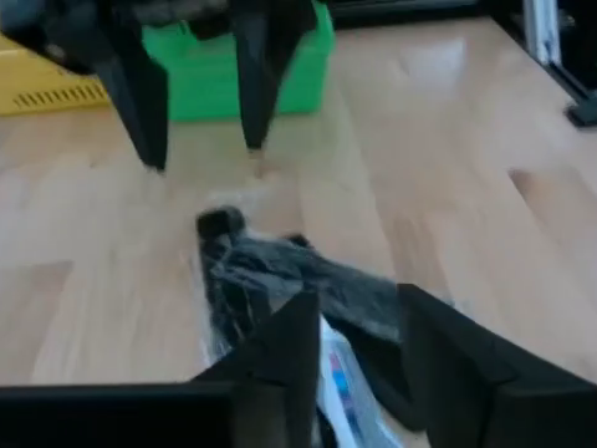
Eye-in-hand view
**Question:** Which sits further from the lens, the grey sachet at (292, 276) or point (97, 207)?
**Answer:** Point (97, 207)

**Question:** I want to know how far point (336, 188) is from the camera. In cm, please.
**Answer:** 26.9 cm

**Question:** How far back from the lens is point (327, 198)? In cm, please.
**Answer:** 26.4 cm

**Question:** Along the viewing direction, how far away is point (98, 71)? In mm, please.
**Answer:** 195 mm

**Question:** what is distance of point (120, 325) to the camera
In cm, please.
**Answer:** 21.4 cm

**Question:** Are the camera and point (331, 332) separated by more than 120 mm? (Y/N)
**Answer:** Y

